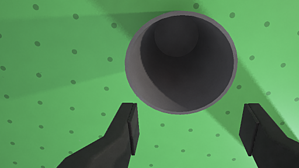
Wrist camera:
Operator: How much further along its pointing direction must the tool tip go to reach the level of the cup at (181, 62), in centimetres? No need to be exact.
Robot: 13
